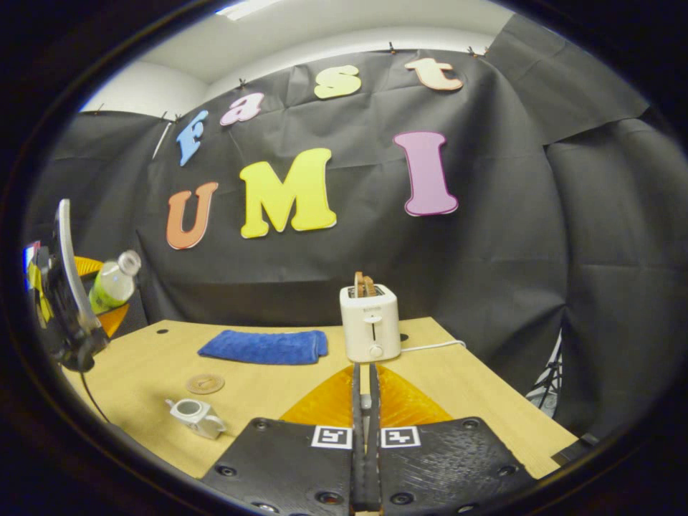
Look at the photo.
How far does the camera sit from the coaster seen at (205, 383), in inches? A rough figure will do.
15 inches
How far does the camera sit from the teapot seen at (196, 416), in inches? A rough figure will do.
7 inches
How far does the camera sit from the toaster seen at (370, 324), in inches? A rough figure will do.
18 inches
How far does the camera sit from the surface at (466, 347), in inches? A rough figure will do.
25 inches
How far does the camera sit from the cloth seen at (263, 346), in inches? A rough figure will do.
23 inches
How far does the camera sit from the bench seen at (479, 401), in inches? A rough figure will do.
10 inches
